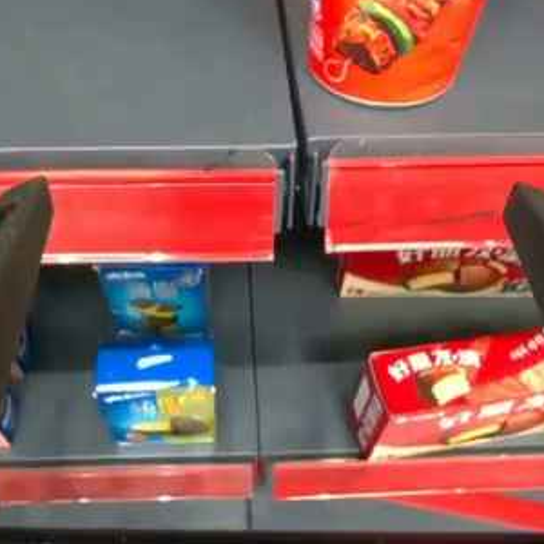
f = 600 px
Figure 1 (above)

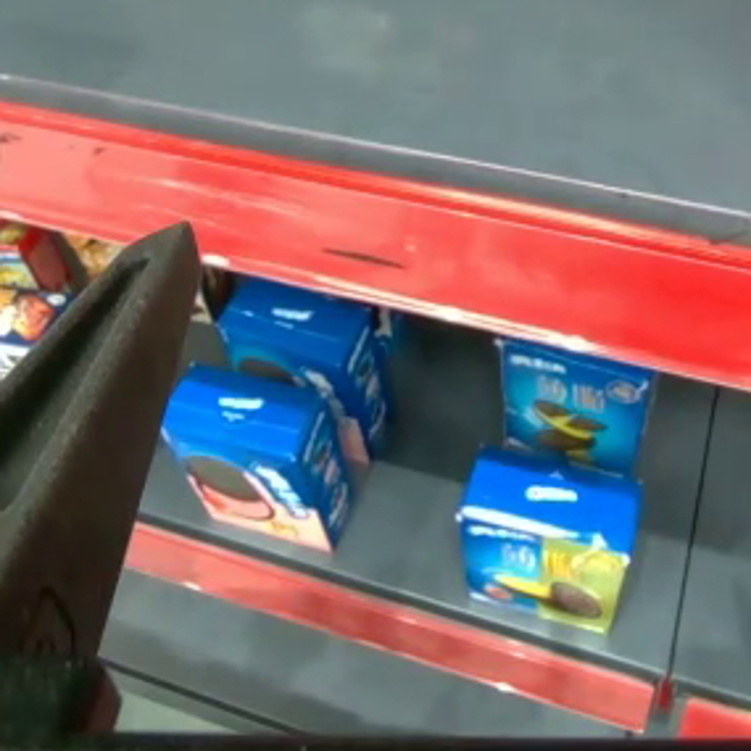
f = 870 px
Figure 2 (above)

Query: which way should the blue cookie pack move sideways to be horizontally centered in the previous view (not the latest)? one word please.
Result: right
